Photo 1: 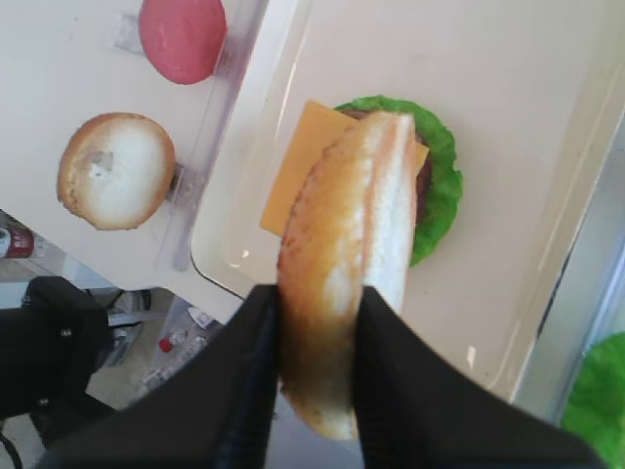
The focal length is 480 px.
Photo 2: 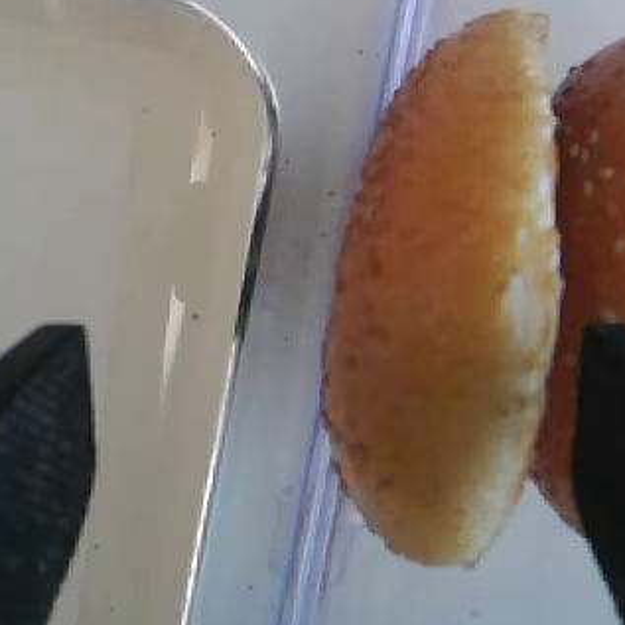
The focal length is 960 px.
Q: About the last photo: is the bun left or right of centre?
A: right
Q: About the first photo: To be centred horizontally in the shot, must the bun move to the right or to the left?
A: right
